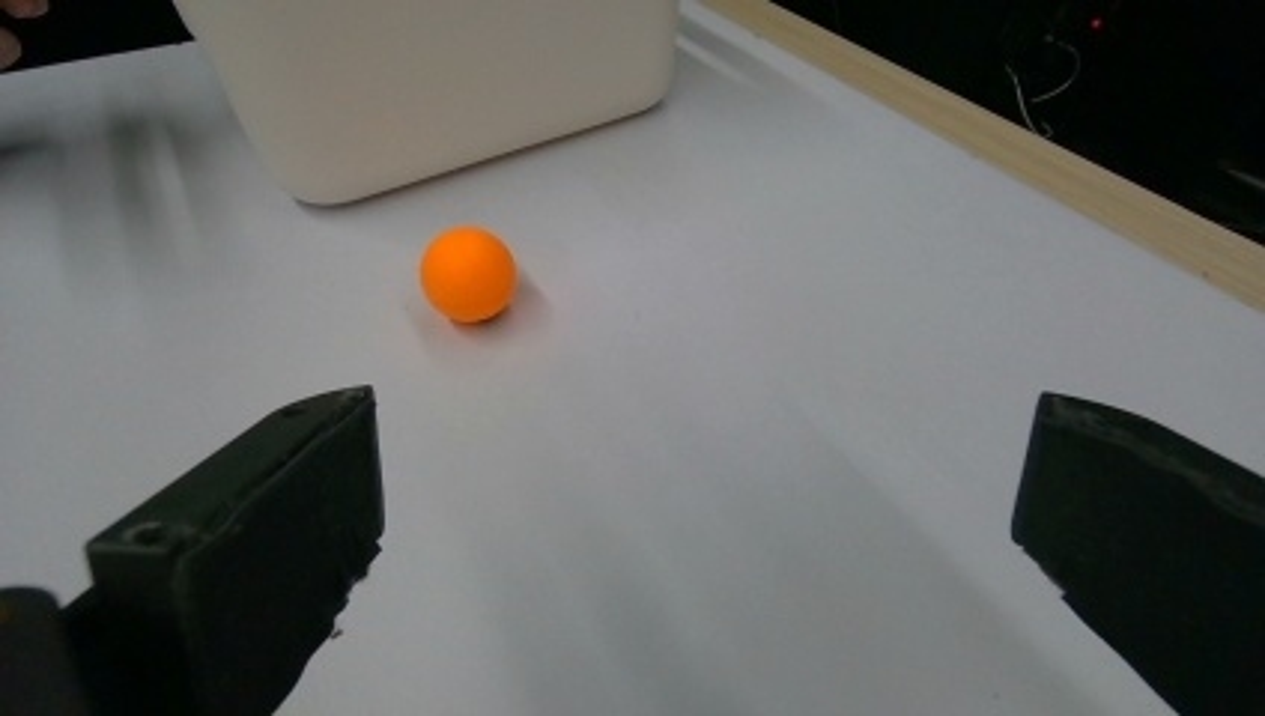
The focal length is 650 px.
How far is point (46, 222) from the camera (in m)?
0.34
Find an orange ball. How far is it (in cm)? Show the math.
Pixel: (466, 269)
Endpoints: (422, 274), (514, 274)
Span in pixels = 514 - 422 = 92 px
Real span: about 3.7 cm
Depth = focal length * real span / span in pixels = 650 * 3.7 / 92 = 26.1 cm
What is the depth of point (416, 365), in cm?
26.9
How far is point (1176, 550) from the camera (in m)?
0.07
